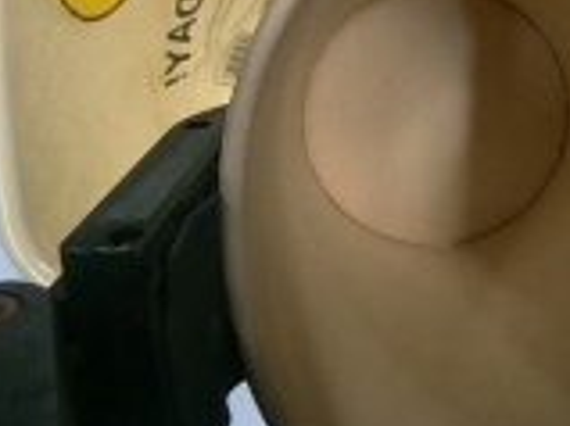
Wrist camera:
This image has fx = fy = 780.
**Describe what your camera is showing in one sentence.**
A close-up shows a beige, rounded object marked with a circle beside a black gripper part, with a cream-coloured item bearing printed letters behind them.

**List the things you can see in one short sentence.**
I can see a large beige round object with a circle on it, a dark gripper part, and a cream-coloured surface with dark lettering and a bit of yellow.

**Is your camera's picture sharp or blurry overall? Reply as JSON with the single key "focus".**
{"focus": "blurry"}

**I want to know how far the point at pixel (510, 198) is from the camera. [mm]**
154 millimetres.

